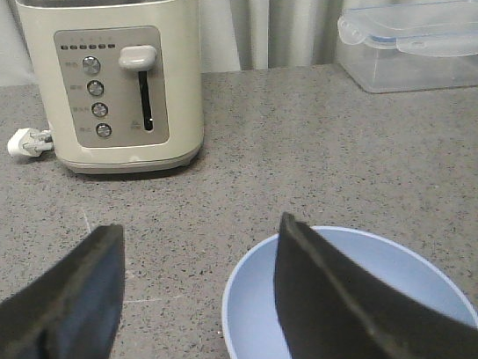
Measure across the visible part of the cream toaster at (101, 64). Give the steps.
Physical size ≈ 14.0 cm
Edge pixels: (34, 68), (200, 60)
Apparent size = √((200 - 34)² + (68 - 60)²) = 166 px
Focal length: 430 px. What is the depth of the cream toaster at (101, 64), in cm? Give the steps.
Depth = focal length × physical size / apparent size = 430 × 14.0 / 166 = 36.3 cm
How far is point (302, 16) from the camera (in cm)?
61.4
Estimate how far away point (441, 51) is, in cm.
51.1
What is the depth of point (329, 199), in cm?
39.2
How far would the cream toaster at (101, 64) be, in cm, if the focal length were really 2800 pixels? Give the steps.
Depth = focal length × physical size / apparent size = 2800 × 14.0 / 166 = 236.1 cm
